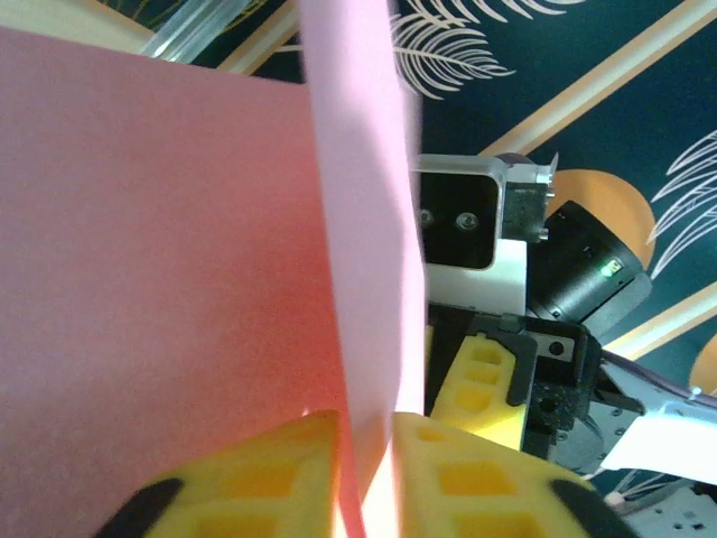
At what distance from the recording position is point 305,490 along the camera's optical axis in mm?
62

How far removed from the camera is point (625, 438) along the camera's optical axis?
28.0 cm

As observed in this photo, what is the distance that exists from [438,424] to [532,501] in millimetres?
26

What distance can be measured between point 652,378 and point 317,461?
33.2cm

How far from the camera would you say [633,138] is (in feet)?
2.02

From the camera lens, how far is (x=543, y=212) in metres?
0.17

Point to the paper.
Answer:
(168, 224)

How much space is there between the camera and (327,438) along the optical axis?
7.8 cm

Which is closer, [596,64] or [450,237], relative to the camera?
[450,237]

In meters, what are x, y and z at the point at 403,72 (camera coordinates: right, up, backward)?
(0.070, 0.296, -0.655)

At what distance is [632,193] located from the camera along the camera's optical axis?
63.1 centimetres

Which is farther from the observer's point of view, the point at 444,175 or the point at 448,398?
the point at 444,175

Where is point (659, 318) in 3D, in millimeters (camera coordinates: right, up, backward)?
(454, -71, -658)

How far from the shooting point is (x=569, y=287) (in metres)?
0.24

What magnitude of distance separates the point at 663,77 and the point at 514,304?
596 mm

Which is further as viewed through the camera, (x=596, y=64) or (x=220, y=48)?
(x=220, y=48)

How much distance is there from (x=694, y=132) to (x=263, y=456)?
0.74 m

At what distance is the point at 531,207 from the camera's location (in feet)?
0.56
